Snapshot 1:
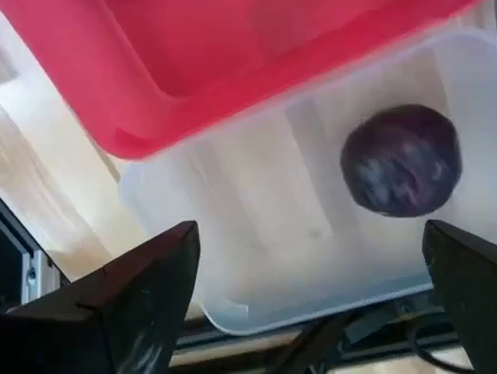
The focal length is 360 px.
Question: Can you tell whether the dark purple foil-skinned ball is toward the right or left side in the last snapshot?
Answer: Right

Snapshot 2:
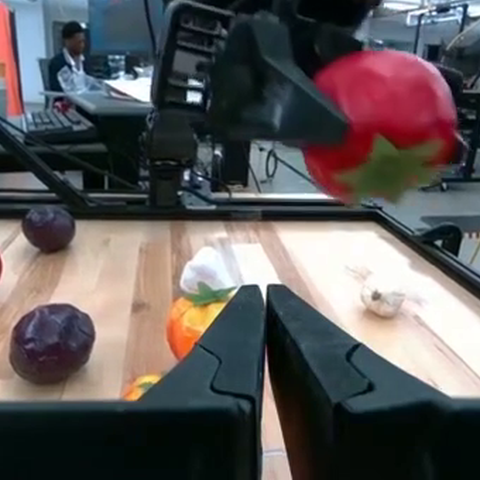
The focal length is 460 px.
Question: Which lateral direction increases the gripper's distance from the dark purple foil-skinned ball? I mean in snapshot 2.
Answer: Right

